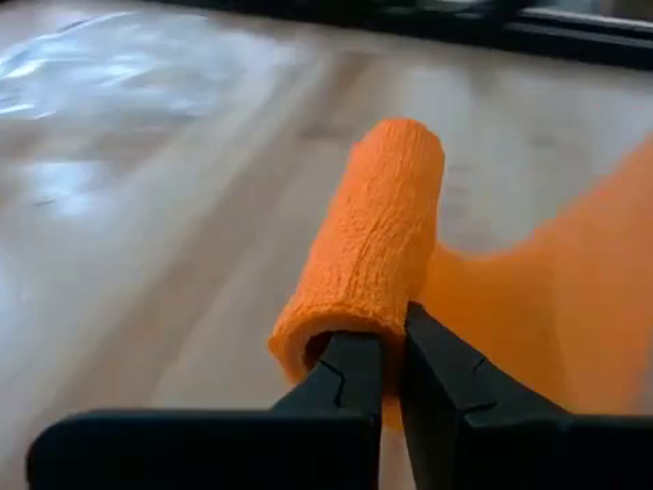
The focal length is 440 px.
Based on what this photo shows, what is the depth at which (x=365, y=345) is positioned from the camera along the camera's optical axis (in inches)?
3.17

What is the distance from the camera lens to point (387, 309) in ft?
0.30

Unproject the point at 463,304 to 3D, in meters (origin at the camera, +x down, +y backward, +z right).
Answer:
(0.025, -0.185, 0.058)

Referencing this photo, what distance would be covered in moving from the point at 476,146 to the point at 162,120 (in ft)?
0.69

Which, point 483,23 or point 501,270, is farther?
point 483,23

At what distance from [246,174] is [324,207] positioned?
0.175ft

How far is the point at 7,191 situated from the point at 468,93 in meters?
0.32

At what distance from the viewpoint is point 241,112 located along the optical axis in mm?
314

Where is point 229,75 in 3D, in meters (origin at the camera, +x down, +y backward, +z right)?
(-0.137, -0.360, -0.078)

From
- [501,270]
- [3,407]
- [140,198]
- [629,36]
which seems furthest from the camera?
[629,36]

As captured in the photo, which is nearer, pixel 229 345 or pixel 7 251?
pixel 229 345

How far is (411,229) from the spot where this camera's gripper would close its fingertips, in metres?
0.03

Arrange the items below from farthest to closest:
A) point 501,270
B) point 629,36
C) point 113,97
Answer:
1. point 629,36
2. point 113,97
3. point 501,270

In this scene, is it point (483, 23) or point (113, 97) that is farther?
point (483, 23)

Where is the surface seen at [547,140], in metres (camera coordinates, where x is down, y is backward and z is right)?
(-0.072, -0.299, 0.153)

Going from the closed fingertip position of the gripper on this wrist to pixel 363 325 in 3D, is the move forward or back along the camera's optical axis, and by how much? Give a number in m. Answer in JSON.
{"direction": "back", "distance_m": 0.020}

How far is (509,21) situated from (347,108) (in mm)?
224

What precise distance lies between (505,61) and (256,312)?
0.36 metres

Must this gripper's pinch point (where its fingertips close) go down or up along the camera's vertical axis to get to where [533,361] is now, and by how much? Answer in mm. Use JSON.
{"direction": "down", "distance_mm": 25}

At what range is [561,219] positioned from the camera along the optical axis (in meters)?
0.23

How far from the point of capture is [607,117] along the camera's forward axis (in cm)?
33.0

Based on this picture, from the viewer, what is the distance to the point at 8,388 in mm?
156

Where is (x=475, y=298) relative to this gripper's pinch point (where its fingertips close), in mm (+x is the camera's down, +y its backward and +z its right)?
(3, -79, 51)

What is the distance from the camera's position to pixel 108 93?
32.7 centimetres

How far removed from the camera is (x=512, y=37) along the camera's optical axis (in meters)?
0.42

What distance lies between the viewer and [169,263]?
20.2 centimetres

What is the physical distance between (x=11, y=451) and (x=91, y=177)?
154 mm
